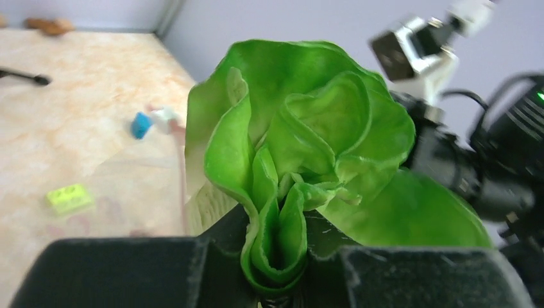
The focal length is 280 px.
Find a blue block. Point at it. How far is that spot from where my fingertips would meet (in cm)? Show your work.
Where the fingertips would meet: at (276, 190), depth ≈ 14.9 cm
Blue block: at (142, 123), depth ≈ 49.3 cm
Forward = object depth − fingertip depth = 49.3 − 14.9 = 34.4 cm
Right of the fingertips ≈ -23.9 cm
Down from the fingertips ≈ -7.4 cm
Total distance = √(forward² + right² + down²) = √(34.4² + (-23.9)² + (-7.4)²) = 42.5 cm
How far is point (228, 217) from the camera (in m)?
0.094
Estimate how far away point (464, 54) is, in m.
0.505
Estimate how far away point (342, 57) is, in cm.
12.9
